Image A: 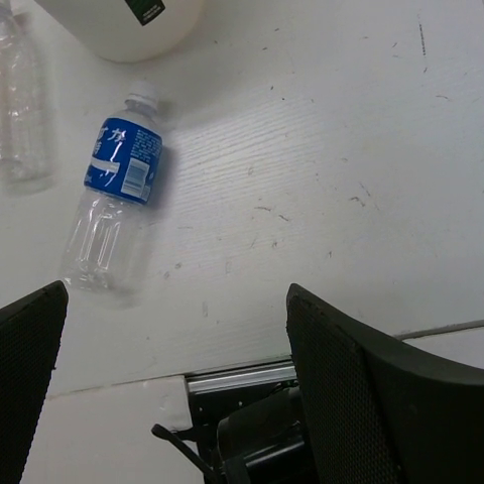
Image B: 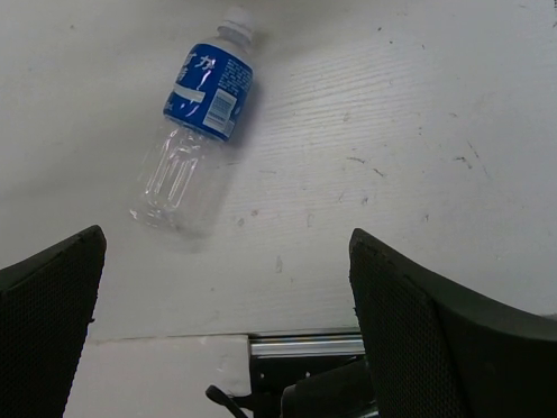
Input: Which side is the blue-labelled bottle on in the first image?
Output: Left.
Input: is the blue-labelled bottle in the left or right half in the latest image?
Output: Left.
